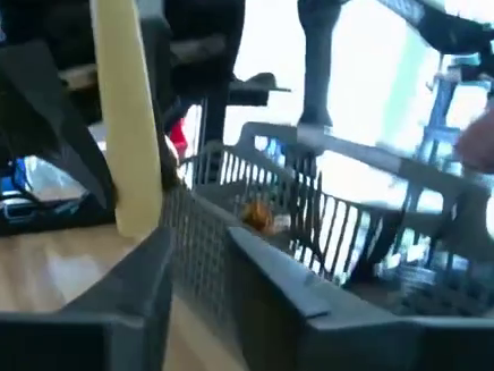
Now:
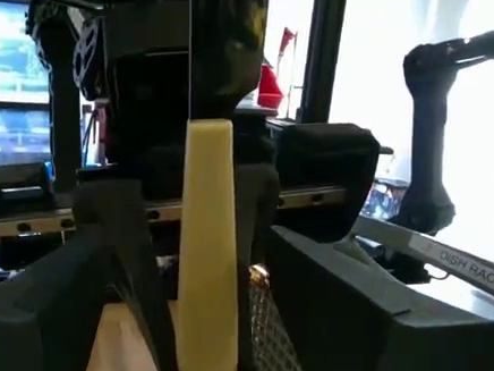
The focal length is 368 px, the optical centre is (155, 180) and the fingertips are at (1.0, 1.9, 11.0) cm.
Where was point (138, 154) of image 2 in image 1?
[37, 24]
